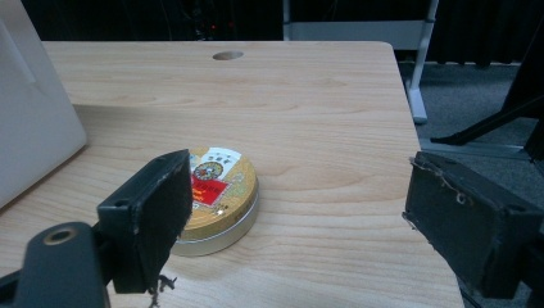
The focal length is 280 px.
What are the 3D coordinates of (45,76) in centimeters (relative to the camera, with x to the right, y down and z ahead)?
(-16.4, -5.6, 20.0)

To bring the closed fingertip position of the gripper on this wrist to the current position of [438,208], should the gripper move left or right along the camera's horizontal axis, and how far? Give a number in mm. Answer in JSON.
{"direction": "right", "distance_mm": 39}

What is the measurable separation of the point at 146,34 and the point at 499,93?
2231mm

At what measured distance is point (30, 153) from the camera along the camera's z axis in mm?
197

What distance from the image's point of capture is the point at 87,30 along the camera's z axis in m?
1.837

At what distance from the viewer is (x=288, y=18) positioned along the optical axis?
1.377m

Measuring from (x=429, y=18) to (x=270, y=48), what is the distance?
4.132ft

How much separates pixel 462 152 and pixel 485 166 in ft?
0.340

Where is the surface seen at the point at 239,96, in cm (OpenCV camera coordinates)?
(-3.7, -6.4, 31.7)

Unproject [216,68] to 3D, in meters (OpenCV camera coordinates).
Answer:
(-0.079, -0.122, 0.400)

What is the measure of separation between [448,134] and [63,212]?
149.5 cm

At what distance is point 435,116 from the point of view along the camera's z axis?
56.91 inches

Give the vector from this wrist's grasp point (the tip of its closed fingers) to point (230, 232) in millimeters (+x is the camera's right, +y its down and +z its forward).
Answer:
(-31, 36, 37)

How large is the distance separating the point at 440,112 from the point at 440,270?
62.60 inches

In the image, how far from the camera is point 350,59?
397mm

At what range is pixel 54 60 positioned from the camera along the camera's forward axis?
485 mm

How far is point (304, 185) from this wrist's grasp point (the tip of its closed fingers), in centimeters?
8.3

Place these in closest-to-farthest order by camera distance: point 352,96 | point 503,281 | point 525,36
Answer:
point 503,281, point 352,96, point 525,36

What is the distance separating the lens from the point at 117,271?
63 mm

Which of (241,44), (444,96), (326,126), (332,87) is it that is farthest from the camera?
(444,96)

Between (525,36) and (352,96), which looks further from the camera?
(525,36)

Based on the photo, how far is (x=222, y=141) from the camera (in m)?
0.243

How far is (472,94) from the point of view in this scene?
1.622m

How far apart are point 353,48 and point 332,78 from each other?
13.5 cm

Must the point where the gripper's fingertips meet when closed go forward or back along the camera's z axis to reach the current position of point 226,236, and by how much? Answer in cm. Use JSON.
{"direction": "forward", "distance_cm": 3.6}

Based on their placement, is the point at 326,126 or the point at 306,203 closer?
the point at 306,203

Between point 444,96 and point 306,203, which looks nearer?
point 306,203
